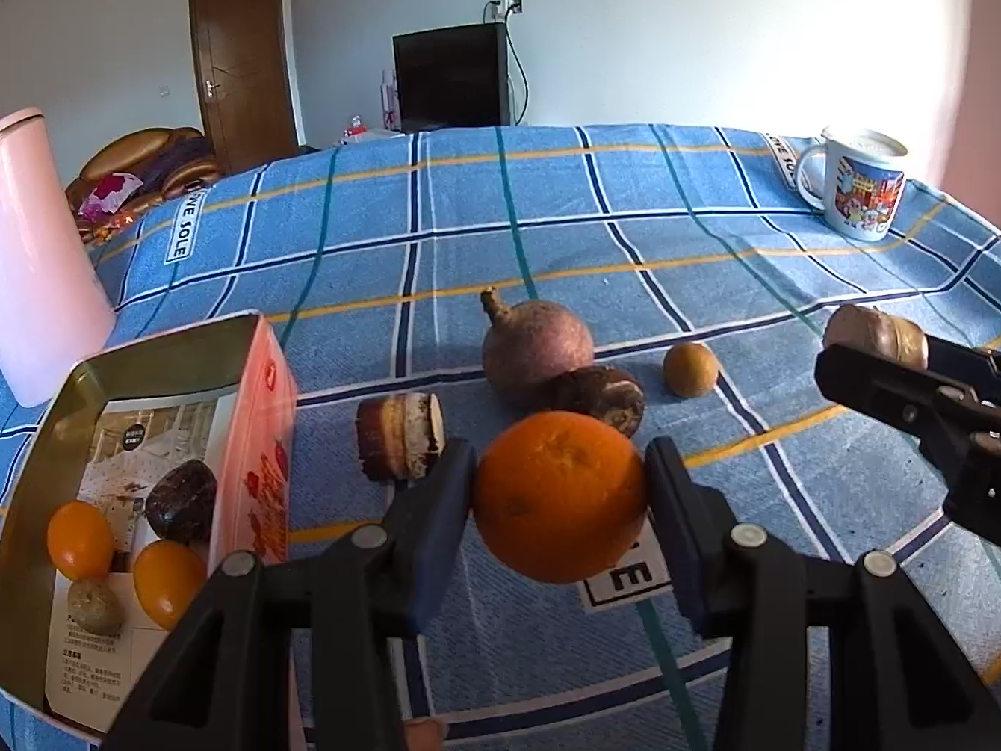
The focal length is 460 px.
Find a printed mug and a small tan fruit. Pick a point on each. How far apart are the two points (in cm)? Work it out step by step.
Printed mug: at (860, 189), depth: about 34.3 cm
Small tan fruit: at (689, 370), depth: about 20.1 cm
Difference in the image plane: about 26.8 cm
Depth difference = 34.3 - 20.1 = 14.2 cm
Total distance = sqrt(difference in the image plane^2 + depth difference^2) = sqrt(26.8^2 + 14.2^2) = 30.3 cm
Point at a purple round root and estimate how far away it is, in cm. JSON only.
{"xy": [538, 342], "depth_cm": 18.3}
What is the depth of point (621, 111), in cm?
134.2
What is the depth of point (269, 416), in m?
0.16
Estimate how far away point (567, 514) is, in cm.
9.8
